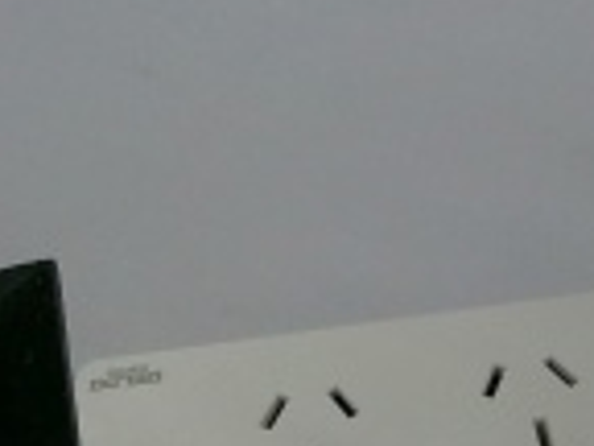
Q1. What distance is pixel (216, 200) from the camera at? Roughly is fine. Write numbers in words.
A1. twenty-six centimetres

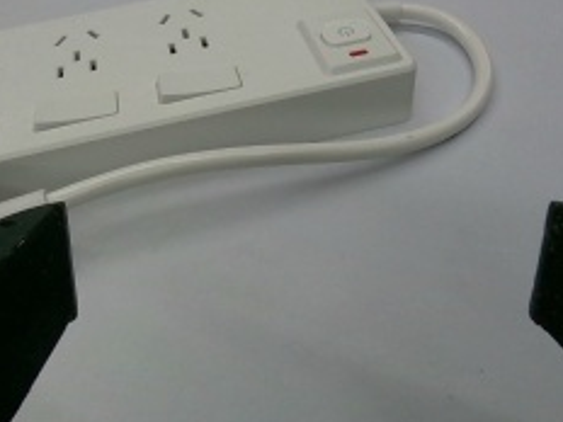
Q2. What distance is pixel (498, 335) from the camera at? Roughly is fine. Write numbers in words.
A2. fifteen centimetres

